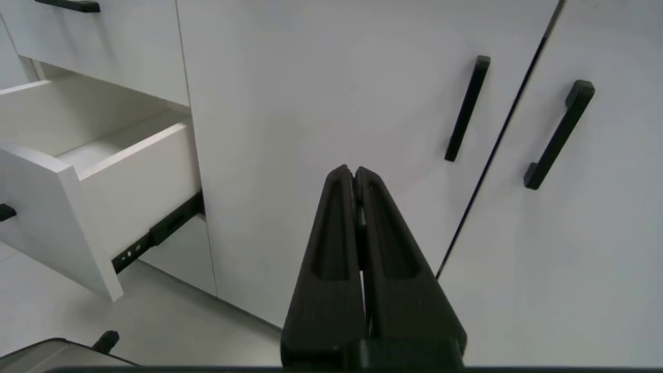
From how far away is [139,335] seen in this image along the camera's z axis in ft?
2.42

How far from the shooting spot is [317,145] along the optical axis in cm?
44.4

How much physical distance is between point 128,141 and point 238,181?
332 mm

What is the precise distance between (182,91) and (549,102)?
1.504 feet

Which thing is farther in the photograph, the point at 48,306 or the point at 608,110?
the point at 48,306

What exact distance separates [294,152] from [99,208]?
0.26 m

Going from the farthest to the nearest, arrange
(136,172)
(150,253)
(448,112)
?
(150,253), (136,172), (448,112)

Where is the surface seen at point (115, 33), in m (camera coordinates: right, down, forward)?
(-0.309, -0.226, 0.486)

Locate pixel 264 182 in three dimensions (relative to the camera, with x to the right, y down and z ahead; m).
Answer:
(-0.097, -0.008, 0.514)

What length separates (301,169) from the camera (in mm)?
474

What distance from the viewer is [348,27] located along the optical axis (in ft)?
1.15

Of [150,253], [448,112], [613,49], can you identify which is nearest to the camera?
[613,49]

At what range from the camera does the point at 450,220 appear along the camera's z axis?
1.410 ft

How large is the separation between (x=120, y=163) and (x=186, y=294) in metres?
0.48

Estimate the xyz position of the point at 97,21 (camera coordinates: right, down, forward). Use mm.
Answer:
(-336, -245, 487)

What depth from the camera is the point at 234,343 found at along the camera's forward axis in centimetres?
73.8

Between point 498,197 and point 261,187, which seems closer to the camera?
point 498,197

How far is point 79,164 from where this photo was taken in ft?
2.10

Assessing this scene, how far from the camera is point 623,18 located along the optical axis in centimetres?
26.8

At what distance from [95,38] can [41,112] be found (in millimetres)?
215

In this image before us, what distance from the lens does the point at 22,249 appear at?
49.6 centimetres

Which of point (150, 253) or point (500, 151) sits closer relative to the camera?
point (500, 151)

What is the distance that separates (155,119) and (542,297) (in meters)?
0.81
